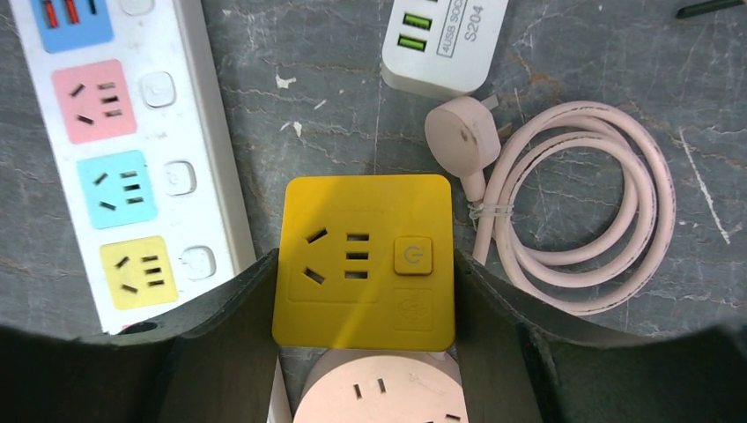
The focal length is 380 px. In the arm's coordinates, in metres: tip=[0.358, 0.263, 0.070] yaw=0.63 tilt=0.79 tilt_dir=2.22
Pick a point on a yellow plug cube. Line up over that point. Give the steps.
Yellow plug cube: at (351, 304)
Where the gripper would land: (367, 255)
Error right in the picture ≈ -0.003 m
Error up in the picture ≈ -0.010 m
Picture right, in the arm's axes = (cos(yaw), sin(yaw)) = (cos(0.63), sin(0.63)) = (0.808, 0.589)
Picture up, in the arm's axes = (-sin(yaw), cos(yaw)) = (-0.589, 0.808)
Move = error right * picture right + error up * picture up = -0.003 * (0.808, 0.589) + (-0.010) * (-0.589, 0.808) = (0.003, -0.010) m
Goal = tip + move = (0.358, 0.263) + (0.003, -0.010) = (0.361, 0.253) m
Distance to move = sqrt(0.003^2 + (-0.010)^2) = 0.010 m
Lined up before moving (within 0.02 m)? 0.010 < 0.02, so yes
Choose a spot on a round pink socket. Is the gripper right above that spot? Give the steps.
Round pink socket: at (379, 397)
Where the gripper would land: (367, 255)
Error right in the picture ≈ 0.005 m
Error up in the picture ≈ -0.081 m
Picture right, in the arm's axes = (cos(yaw), sin(yaw)) = (cos(0.63), sin(0.63)) = (0.808, 0.589)
Picture up, in the arm's axes = (-sin(yaw), cos(yaw)) = (-0.589, 0.808)
Move = error right * picture right + error up * picture up = 0.005 * (0.808, 0.589) + (-0.081) * (-0.589, 0.808) = (0.052, -0.063) m
Goal = tip + move = (0.358, 0.263) + (0.052, -0.063) = (0.410, 0.200) m
Distance to move = sqrt(0.052^2 + (-0.063)^2) = 0.082 m
Lined up (within 0.02 m)? 0.082 >= 0.02, so no
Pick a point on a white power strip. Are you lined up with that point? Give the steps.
White power strip: at (123, 159)
Where the gripper would land: (367, 255)
Error right in the picture ≈ -0.116 m
Error up in the picture ≈ 0.039 m
Picture right, in the arm's axes = (cos(yaw), sin(yaw)) = (cos(0.63), sin(0.63)) = (0.808, 0.589)
Picture up, in the arm's axes = (-sin(yaw), cos(yaw)) = (-0.589, 0.808)
Move = error right * picture right + error up * picture up = -0.116 * (0.808, 0.589) + 0.039 * (-0.589, 0.808) = (-0.117, -0.037) m
Goal = tip + move = (0.358, 0.263) + (-0.117, -0.037) = (0.241, 0.226) m
Distance to move = sqrt((-0.117)^2 + (-0.037)^2) = 0.123 m
Lined up (within 0.02 m)? 0.123 >= 0.02, so no
